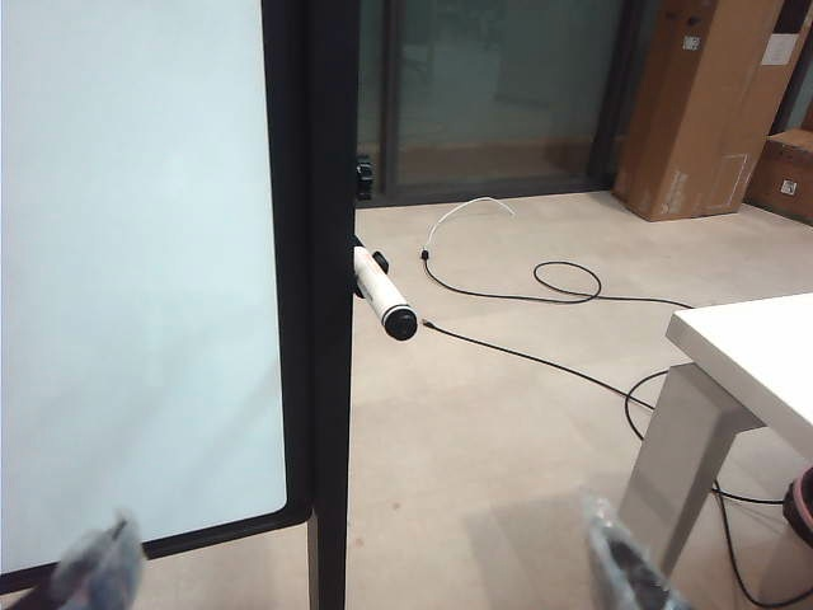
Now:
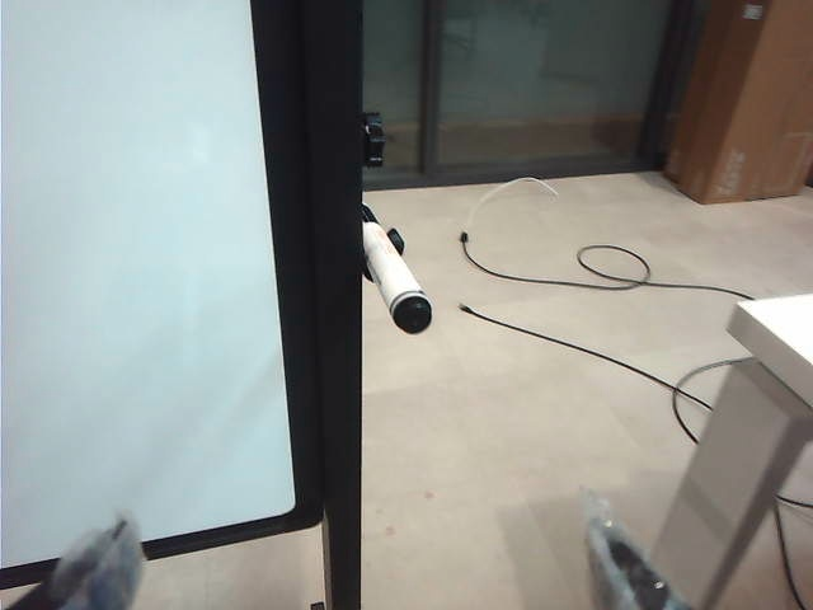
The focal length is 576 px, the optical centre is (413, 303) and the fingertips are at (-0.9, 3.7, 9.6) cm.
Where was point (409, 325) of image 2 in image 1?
[400, 334]
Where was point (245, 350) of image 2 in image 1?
[244, 363]
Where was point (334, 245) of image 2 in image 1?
[330, 267]
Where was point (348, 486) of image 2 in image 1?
[336, 483]
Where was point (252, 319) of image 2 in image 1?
[252, 334]
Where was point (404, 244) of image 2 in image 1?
[389, 265]
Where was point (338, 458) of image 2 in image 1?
[327, 457]
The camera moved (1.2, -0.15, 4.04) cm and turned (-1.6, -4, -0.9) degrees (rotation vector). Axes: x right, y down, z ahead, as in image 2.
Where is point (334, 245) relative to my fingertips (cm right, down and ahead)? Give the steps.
Same point in image 1: (330, 267)
Lens distortion: small
With the camera's turn undone = (330, 267) rotated by (1.6, 4, 0.9) degrees = (371, 250)
Shift in x = 371 - 334 = 37 px
Pixels from centre = 371 - 413 = -42 px
Depth = (focal length × move right - pixels from centre × move ahead) / shift = (576 × 1.2 - (-42) × 4.04) / 37 = (691.2 - (-169.68)) / 37 = 860.88 / 37 = 23.3 cm
Right of the camera = (x - centre x) × depth / focal length = (334 - 413) × 23.3 / 576 = -3.2 cm
Down from the camera = (y - centre y) × depth / focal length = (245 - 303) × 23.3 / 576 = -2.3 cm
From the fingertips = (right, down, depth) - fingertips = (-3.2, -2.3, 23.3) - (-0.9, 3.7, 9.6) = (-2.3, -6.0, 13.7) cm
Between the fingers? no
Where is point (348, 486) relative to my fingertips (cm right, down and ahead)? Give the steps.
Same point in image 1: (336, 483)
Lens distortion: small
With the camera's turn undone = (336, 483) rotated by (1.6, 4, 0.9) degrees = (374, 463)
Shift in x = 374 - 348 = 26 px
Pixels from centre = 374 - 413 = -39 px
Depth = (focal length × move right - pixels from centre × move ahead) / shift = (576 × 1.2 - (-39) × 4.04) / 26 = (691.2 - (-157.56)) / 26 = 848.76 / 26 = 32.6 cm
Right of the camera = (x - centre x) × depth / focal length = (348 - 413) × 32.6 / 576 = -3.7 cm
Down from the camera = (y - centre y) × depth / focal length = (486 - 303) × 32.6 / 576 = 10.4 cm
From the fingertips = (right, down, depth) - fingertips = (-3.7, 10.4, 32.6) - (-0.9, 3.7, 9.6) = (-2.8, 6.7, 23.0) cm
Between the fingers? no
